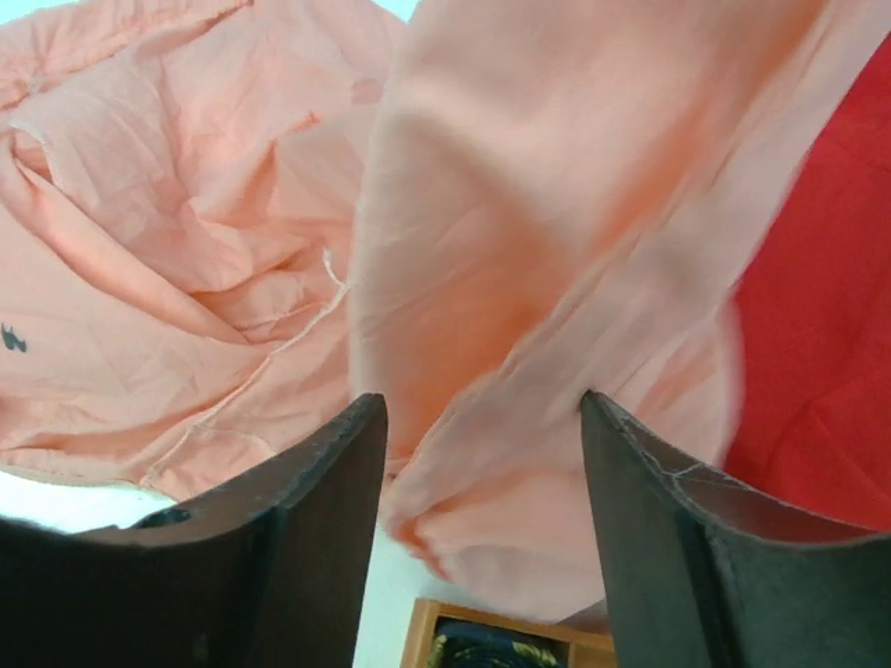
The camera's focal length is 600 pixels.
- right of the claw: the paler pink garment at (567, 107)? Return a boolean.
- True
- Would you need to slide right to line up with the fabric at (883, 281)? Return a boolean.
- True
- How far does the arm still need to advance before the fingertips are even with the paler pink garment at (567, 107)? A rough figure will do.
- 60 mm.
